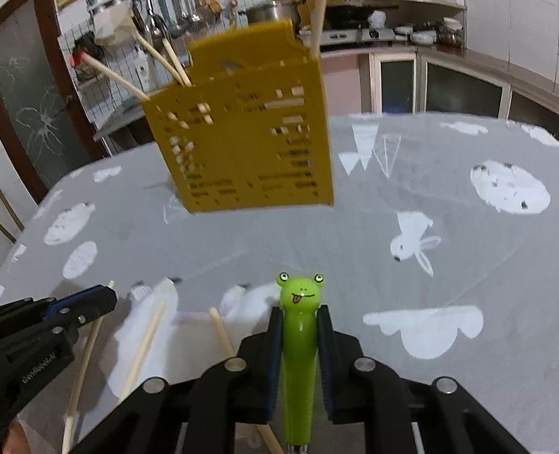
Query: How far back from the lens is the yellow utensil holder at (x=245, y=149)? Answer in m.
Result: It's 0.218 metres away.
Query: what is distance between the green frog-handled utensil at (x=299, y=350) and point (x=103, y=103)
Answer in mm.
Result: My estimate is 1640 millimetres.
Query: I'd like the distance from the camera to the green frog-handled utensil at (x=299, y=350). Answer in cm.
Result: Around 10.6 centimetres.
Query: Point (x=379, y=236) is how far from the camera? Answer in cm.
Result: Maybe 20.3 centimetres.
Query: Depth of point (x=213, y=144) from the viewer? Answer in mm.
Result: It's roughly 218 millimetres from the lens.
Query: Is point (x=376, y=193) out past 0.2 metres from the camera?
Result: yes
